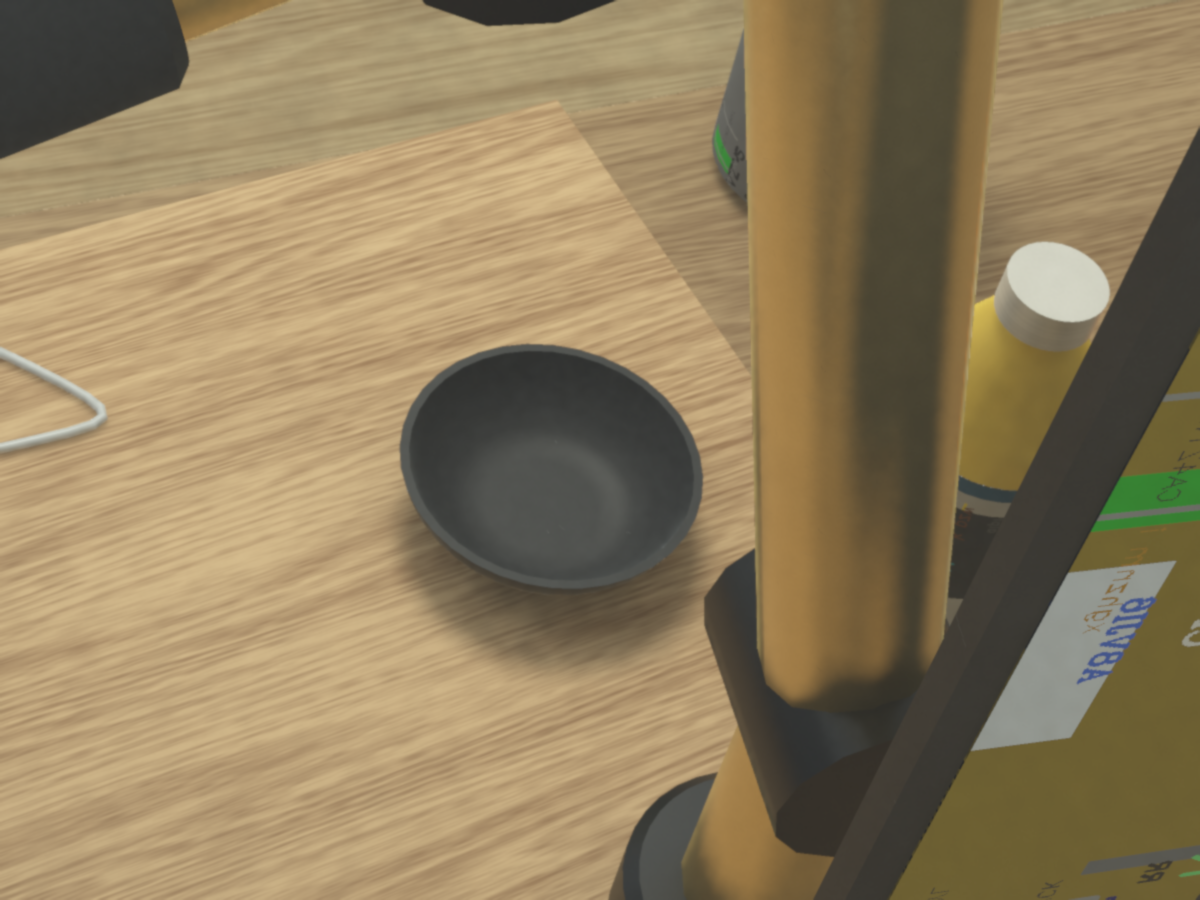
Question: i need the depth for the bowl @ 550,468
(Unit: millimeters)
Answer: 849

Question: distance from camera to the point at 1022,798? (Unit: millimeters)
Answer: 455

Question: Tell me the distance from the viewpoint to the point at 998,418. (Unit: millimeters)
Answer: 750

Question: depth of the point at 805,864
(Unit: millimeters)
Answer: 679

